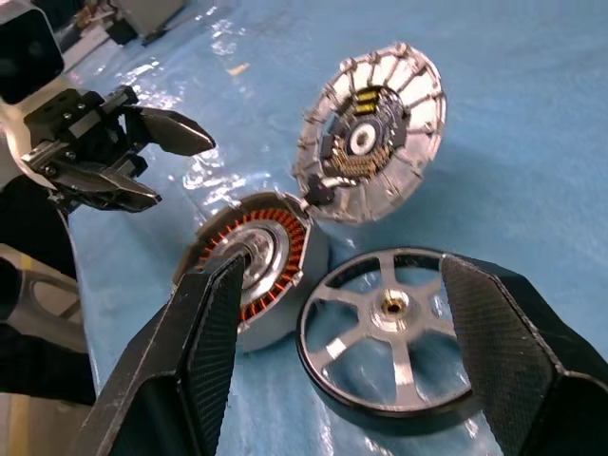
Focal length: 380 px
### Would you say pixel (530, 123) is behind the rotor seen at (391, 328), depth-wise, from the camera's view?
Yes

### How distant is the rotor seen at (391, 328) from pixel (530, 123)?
The distance from pixel (530, 123) to the rotor seen at (391, 328) is 15.3cm.

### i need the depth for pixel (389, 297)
Pixel (389, 297) has a depth from the camera of 16.9cm.

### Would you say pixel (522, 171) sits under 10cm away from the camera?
No

